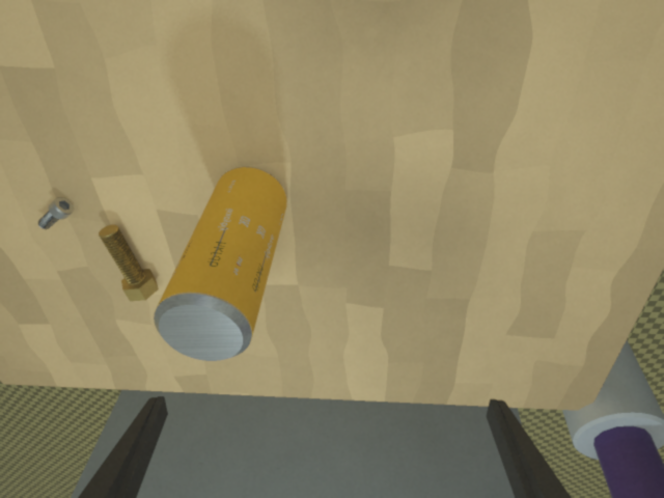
Query: Need depth of the can located at (224, 268) from the camera. Roughly is fine.
Result: roughly 263 mm
Query: What's the distance to pixel (39, 306) from the camera position? Roughly is fine.
Result: roughly 463 mm
Query: The bolt located at (129, 265) is how far from the camera? Roughly is fine.
Result: roughly 395 mm
Query: whats closer to the camera pixel (492, 1) or pixel (205, 169)
Result: pixel (492, 1)
Query: Could you check which is nearer to the camera, pixel (619, 322) or pixel (527, 51)?
Result: pixel (527, 51)
